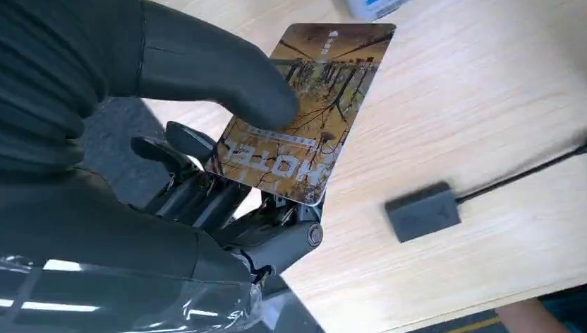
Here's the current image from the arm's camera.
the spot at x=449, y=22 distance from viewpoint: 25 centimeters
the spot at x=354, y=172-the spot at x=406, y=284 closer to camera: the spot at x=354, y=172
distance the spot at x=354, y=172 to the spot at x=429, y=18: 15 centimeters
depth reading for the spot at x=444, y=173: 32 centimeters
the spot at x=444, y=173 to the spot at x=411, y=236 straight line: 8 centimeters
